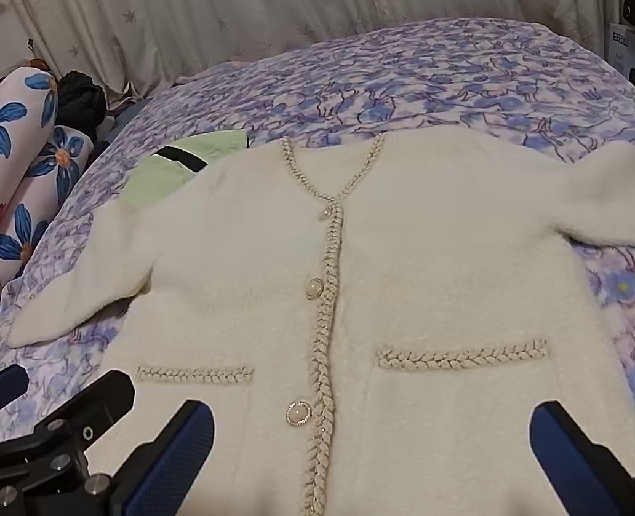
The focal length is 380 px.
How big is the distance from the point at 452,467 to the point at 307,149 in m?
0.520

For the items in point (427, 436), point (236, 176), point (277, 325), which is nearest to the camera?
point (427, 436)

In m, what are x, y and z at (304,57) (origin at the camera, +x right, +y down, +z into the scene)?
(-0.059, -0.643, 1.091)

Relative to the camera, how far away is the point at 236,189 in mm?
563

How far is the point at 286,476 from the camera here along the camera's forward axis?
0.245 metres

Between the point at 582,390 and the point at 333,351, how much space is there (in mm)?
212

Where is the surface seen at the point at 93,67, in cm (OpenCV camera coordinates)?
(-98.7, -83.1, 126.4)

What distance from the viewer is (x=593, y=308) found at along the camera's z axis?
0.271 meters

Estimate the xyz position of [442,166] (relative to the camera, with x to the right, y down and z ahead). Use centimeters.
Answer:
(16.2, -12.5, 47.3)

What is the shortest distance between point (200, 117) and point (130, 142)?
252 millimetres

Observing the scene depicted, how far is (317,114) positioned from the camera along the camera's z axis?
28.38 inches

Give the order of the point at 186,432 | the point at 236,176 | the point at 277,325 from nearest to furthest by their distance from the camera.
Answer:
the point at 186,432
the point at 277,325
the point at 236,176

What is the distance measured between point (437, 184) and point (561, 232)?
0.546ft

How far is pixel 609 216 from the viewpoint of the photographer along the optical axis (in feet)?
1.118

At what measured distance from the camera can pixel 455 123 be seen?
0.571 metres

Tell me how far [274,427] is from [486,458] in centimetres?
16.7

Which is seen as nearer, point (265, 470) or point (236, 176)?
point (265, 470)

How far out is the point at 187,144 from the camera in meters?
0.692

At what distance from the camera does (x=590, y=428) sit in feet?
0.649

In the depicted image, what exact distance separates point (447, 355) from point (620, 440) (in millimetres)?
159

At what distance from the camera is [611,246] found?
317 mm

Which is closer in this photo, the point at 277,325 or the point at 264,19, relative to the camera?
the point at 277,325

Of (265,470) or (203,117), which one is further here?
(203,117)
